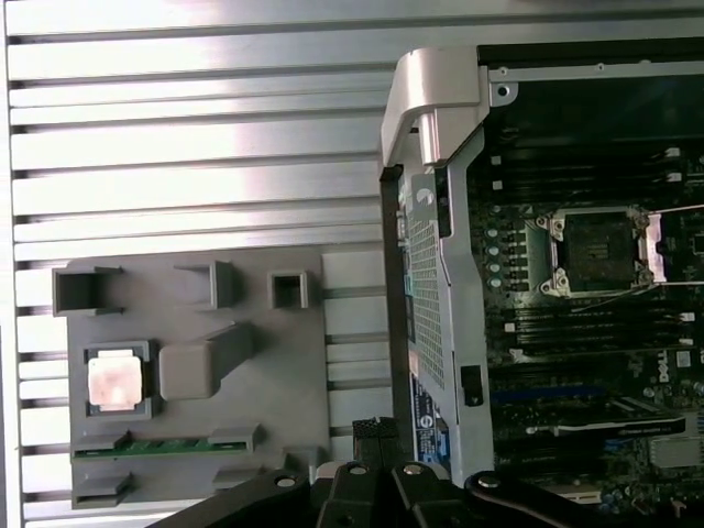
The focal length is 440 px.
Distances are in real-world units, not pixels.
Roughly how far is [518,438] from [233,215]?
0.933ft

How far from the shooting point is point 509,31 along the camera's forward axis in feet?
1.288

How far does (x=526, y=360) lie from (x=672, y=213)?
0.178 m

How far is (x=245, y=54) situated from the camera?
1.267ft

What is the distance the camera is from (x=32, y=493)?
370 mm

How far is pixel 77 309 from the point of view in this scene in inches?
13.80

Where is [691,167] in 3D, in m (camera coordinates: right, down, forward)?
(0.292, -0.086, 0.369)

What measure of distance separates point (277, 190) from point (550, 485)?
337 millimetres

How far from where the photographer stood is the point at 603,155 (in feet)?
1.195

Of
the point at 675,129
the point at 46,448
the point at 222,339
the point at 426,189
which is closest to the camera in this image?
the point at 426,189

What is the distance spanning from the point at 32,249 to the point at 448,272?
1.195 feet

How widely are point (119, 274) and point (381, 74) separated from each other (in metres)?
0.288

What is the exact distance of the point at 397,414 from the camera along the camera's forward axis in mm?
362

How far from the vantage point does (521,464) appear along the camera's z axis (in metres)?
0.359

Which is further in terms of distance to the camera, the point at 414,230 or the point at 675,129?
the point at 675,129

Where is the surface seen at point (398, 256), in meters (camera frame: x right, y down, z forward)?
(0.040, -0.010, 0.363)

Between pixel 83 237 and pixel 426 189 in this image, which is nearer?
pixel 426 189

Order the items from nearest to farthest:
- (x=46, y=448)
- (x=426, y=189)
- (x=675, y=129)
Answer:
(x=426, y=189) < (x=675, y=129) < (x=46, y=448)

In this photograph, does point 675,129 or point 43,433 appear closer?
point 675,129

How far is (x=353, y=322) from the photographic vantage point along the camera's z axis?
38.0 cm

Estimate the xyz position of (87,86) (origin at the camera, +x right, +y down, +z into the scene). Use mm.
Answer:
(-233, -161, 383)

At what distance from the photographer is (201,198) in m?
0.381

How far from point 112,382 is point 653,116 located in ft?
1.499
